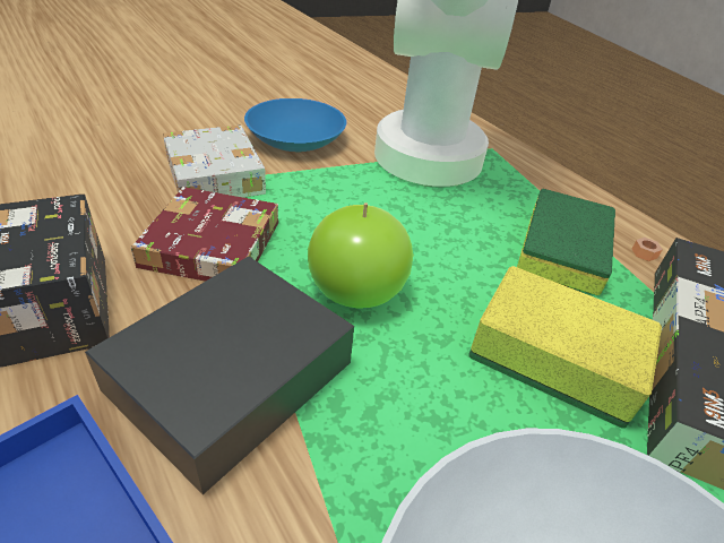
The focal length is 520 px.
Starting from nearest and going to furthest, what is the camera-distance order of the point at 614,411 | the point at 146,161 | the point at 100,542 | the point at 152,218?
1. the point at 100,542
2. the point at 614,411
3. the point at 152,218
4. the point at 146,161

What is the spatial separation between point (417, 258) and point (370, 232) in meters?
0.101

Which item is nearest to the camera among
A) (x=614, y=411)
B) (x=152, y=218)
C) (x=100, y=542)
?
(x=100, y=542)

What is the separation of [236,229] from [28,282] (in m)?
0.150

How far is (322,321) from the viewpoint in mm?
316

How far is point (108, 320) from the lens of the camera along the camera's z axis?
348 millimetres

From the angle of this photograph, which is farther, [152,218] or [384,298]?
[152,218]

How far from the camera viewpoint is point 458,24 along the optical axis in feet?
1.399

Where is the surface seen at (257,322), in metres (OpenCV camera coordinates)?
(-0.063, 0.031, 0.311)

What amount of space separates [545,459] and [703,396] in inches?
4.55

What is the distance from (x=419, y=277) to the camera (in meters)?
0.411

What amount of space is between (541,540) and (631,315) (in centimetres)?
16.4

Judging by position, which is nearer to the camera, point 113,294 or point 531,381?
point 531,381

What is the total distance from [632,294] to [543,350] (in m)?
0.150

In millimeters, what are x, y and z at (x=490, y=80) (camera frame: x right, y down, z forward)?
(651, -966, 2638)

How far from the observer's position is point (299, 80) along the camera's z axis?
0.695 meters

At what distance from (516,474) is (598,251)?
0.760 ft

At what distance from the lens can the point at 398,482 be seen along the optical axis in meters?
0.282

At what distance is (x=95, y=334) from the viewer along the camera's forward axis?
1.069ft

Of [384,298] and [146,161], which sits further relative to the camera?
[146,161]

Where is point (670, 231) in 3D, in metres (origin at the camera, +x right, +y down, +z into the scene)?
(0.292, -0.038, 0.493)

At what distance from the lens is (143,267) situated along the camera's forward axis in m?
0.389

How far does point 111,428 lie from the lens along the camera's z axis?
0.958 ft
